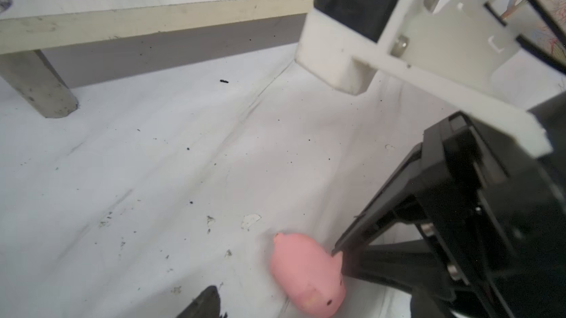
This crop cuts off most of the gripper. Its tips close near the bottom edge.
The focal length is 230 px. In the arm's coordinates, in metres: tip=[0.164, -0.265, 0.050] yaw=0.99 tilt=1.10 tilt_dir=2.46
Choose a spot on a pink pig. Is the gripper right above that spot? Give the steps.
Pink pig: at (304, 270)
Going straight down, the gripper lands at: (303, 309)
Offset right in the picture ≈ -0.001 m
Offset up in the picture ≈ 0.016 m
Picture right, in the arm's axes = (cos(yaw), sin(yaw)) = (cos(0.99), sin(0.99)) = (0.549, 0.836)
Picture up, in the arm's axes = (-sin(yaw), cos(yaw)) = (-0.836, 0.549)
Move = offset right * picture right + offset up * picture up = -0.001 * (0.549, 0.836) + 0.016 * (-0.836, 0.549) = (-0.014, 0.008) m
Target = tip + move = (0.164, -0.265) + (-0.014, 0.008) = (0.150, -0.257) m
Length of the move = sqrt((-0.014)^2 + 0.008^2) = 0.016 m
Lined up (within 0.02 m)? 0.016 < 0.02, so yes
